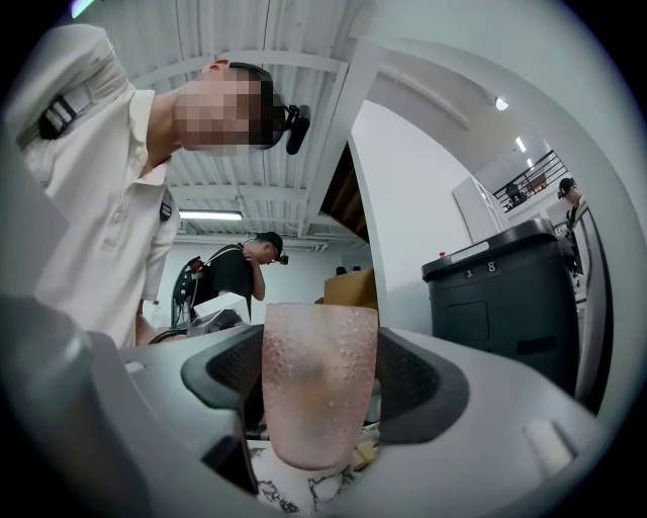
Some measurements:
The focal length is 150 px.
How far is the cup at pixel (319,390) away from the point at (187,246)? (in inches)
188.7 inches.
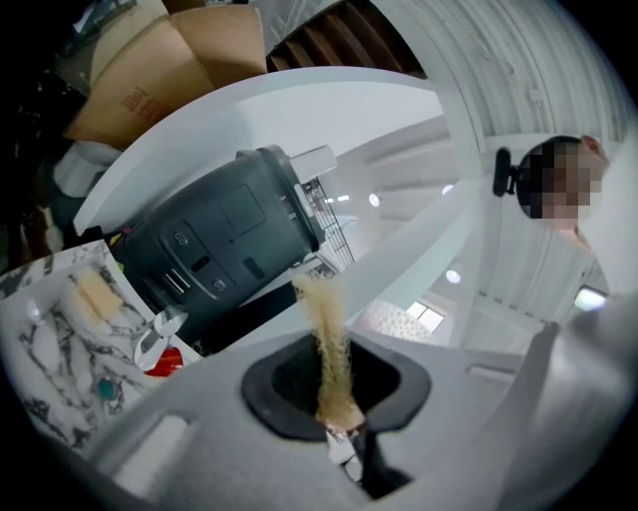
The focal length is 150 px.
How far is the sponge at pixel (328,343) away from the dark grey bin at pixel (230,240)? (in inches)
23.2 inches.
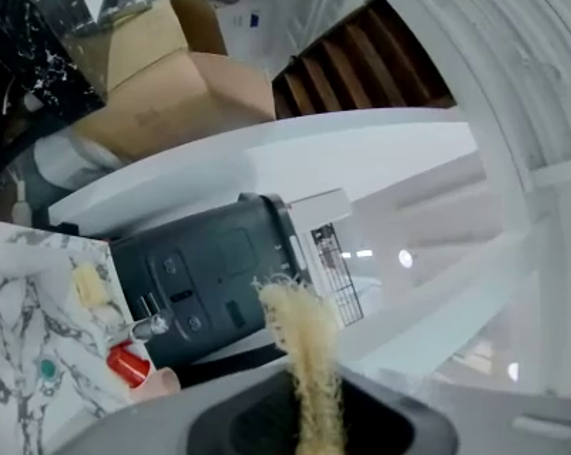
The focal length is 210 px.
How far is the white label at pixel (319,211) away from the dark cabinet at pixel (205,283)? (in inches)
60.0 inches.
